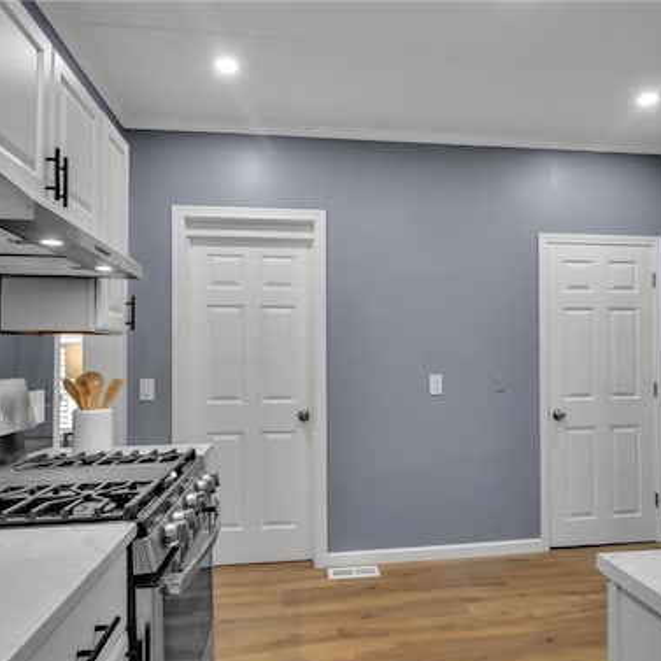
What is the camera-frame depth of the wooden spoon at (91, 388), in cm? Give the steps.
Edge pixels: (90, 371), (90, 410)
Physical size across the line of sight ≈ 15.6 cm
Apparent size = 410 − 371 = 39 px
Focal length ≈ 560 px
Distance from the camera = focal length × physical size ÷ apparent size = 560 × 15.6 ÷ 39 = 224.0 cm
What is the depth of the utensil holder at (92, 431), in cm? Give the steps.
Edge pixels: (92, 409), (92, 453)
Physical size across the line of sight ≈ 17.3 cm
Apparent size = 453 − 409 = 44 px
Distance from the camera = focal length × physical size ÷ apparent size = 560 × 17.3 ÷ 44 = 220.2 cm
